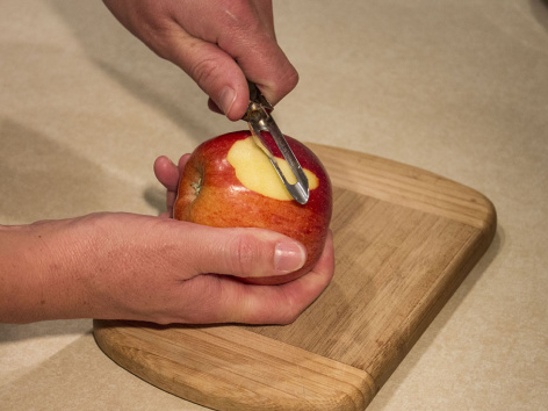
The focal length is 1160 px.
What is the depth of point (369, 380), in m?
0.585
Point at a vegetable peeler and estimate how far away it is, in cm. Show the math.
Location: (269, 125)
Edges: (247, 81), (305, 202)
Size in the image = sqrt((305 - 247)**2 + (202 - 81)**2) = 134 px
Real size ~ 7.2 cm
Distance from the camera = focal length * real size / size in the image = 1160 * 7.2 / 134 = 62.3 cm
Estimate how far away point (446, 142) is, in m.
0.809
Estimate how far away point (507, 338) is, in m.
0.636
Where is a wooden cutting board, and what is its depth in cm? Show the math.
Location: (345, 322)
Edges: (185, 398), (488, 200)
Size in the image = sqrt((488 - 185)**2 + (398 - 200)**2) = 362 px
Real size ~ 19.1 cm
Distance from the camera = focal length * real size / size in the image = 1160 * 19.1 / 362 = 61.2 cm
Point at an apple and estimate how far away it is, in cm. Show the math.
Location: (256, 193)
Edges: (186, 164), (329, 224)
Size in the image = sqrt((329 - 186)**2 + (224 - 164)**2) = 155 px
Real size ~ 8.0 cm
Distance from the camera = focal length * real size / size in the image = 1160 * 8.0 / 155 = 59.9 cm
